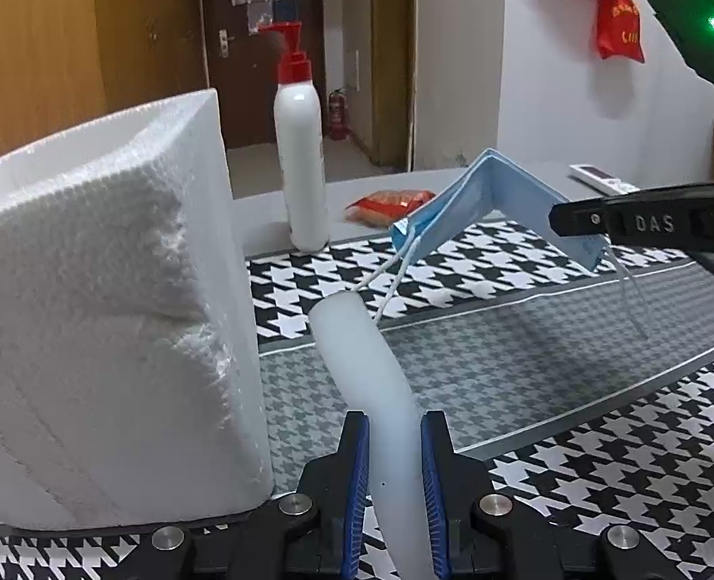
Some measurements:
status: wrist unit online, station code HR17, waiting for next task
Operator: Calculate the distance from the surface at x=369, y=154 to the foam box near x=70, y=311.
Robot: ~302.5 cm
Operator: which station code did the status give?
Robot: HR17
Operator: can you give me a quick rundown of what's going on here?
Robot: a black gripper is holding a white stick over a table with a black and white houndstooth cloth, and another black arm on the right is holding a light blue face mask. a big white foam piece stands on the left, with a pump bottle and a small red packet further back. behind the table there's a dark door and a fire extinguisher on the floor.
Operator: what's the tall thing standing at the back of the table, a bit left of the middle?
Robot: it's a white bottle with a red pump top.
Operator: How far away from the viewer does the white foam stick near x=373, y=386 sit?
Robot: ~12.9 cm
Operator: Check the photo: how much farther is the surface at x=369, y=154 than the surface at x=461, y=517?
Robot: ~288.1 cm
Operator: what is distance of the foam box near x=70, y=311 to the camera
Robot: ~9.6 cm
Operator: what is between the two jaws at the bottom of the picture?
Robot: a white, rounded stick
